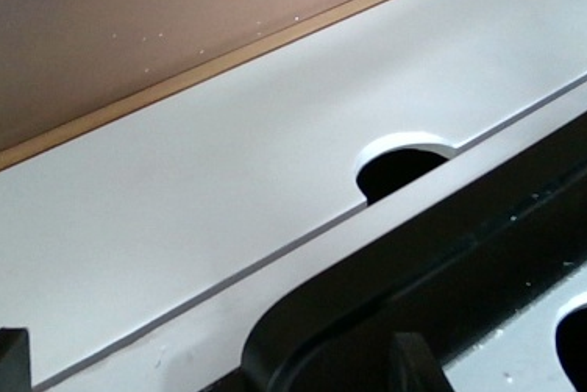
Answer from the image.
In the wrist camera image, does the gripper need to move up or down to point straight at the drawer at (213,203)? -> Up.
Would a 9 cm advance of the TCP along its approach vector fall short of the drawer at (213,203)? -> Nope.
